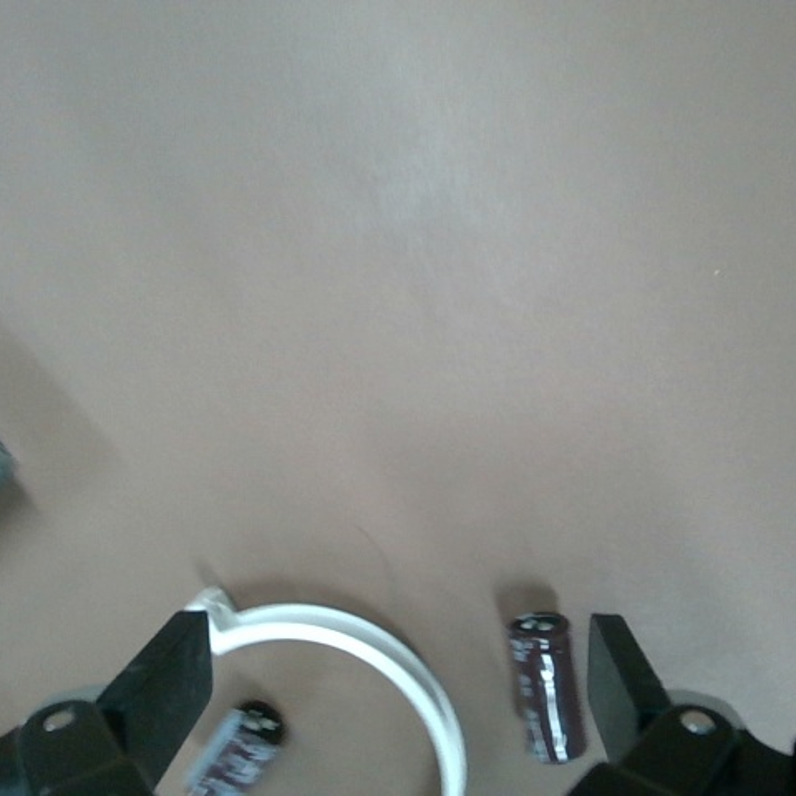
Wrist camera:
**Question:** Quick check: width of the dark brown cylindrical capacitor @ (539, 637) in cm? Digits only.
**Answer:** 2.6

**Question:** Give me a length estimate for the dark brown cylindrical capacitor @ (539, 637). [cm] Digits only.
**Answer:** 6.6

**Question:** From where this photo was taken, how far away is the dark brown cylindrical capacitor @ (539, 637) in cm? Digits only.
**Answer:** 29.5

